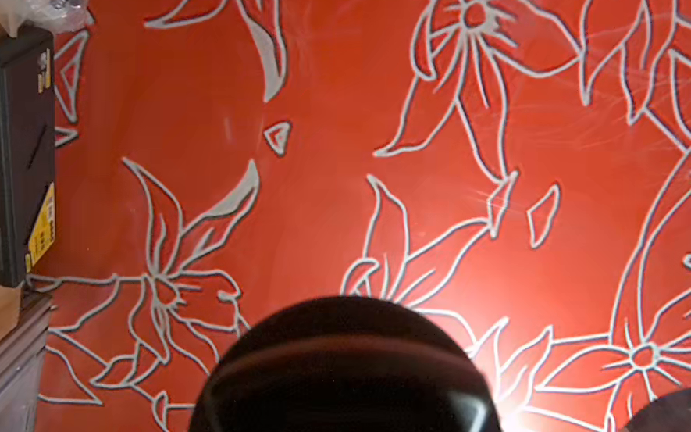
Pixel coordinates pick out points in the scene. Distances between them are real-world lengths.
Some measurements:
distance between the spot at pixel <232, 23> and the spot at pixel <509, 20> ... 341 mm.
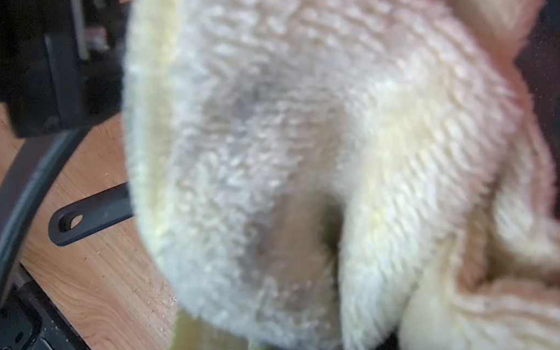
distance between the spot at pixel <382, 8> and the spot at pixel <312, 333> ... 58 mm.
